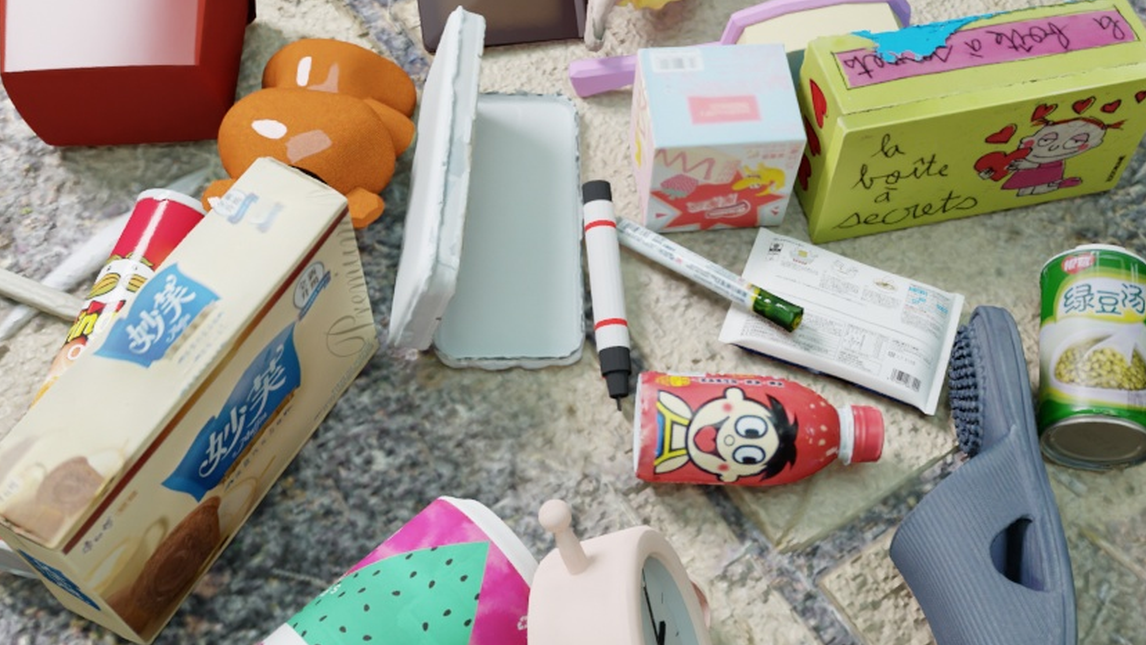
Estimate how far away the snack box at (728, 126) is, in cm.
79.1
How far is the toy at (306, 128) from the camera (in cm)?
76.1
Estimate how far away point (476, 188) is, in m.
0.700
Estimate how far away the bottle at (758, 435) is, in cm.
70.8
